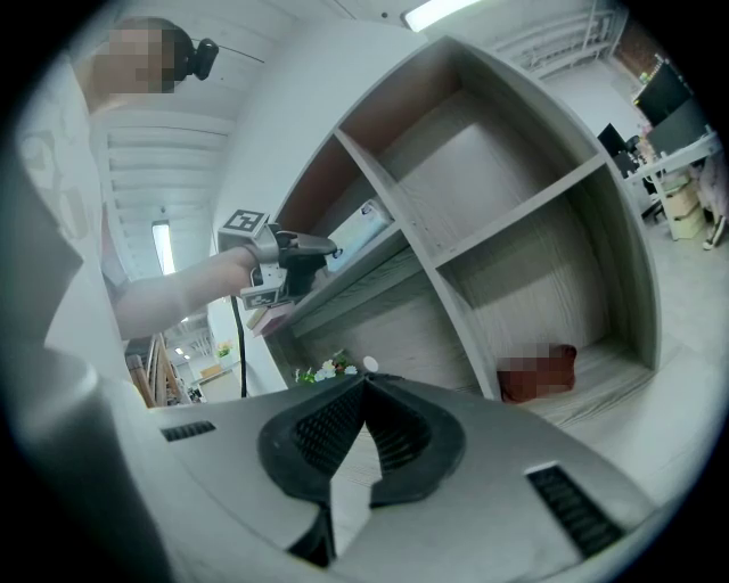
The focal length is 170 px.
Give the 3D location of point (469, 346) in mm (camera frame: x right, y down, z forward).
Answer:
(129, 72, 188)

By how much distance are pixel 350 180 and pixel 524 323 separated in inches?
18.64

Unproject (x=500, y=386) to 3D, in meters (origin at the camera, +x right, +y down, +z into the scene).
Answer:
(0.237, 0.172, 0.232)

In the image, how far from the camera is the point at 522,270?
9.14 inches

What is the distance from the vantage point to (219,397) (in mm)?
1102

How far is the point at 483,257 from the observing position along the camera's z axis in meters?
0.266

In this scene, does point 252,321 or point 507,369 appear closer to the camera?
point 507,369

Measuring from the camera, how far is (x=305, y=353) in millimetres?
650

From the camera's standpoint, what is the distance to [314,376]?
41.5 centimetres

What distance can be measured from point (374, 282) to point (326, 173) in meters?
0.261

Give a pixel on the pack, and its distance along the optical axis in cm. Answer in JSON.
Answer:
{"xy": [362, 222], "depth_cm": 29.0}

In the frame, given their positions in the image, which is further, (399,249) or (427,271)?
(399,249)

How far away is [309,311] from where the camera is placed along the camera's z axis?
1.692 feet

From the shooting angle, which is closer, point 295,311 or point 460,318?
point 460,318

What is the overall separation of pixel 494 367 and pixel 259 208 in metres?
1.012

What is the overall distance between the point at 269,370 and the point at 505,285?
1377mm

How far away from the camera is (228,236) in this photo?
0.684ft

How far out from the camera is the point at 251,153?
69.3cm
